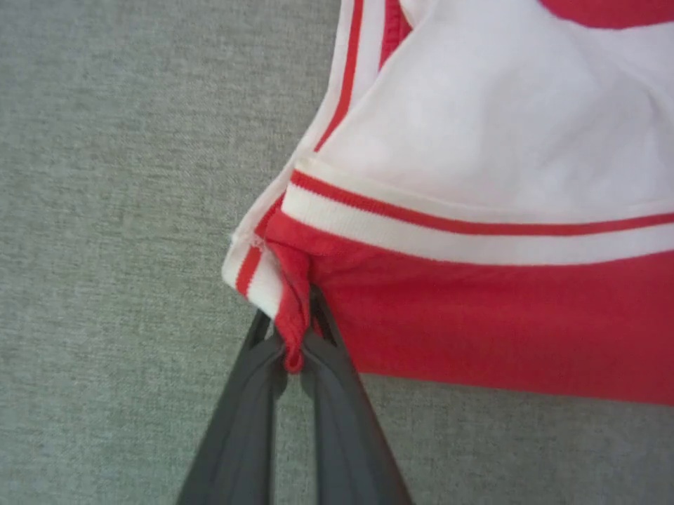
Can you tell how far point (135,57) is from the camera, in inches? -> 4.4
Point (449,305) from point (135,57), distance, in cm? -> 13.3
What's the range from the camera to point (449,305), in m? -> 0.106
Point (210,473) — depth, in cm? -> 5.1
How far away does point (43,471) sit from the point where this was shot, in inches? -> 3.9
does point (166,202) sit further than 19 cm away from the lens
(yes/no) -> No.
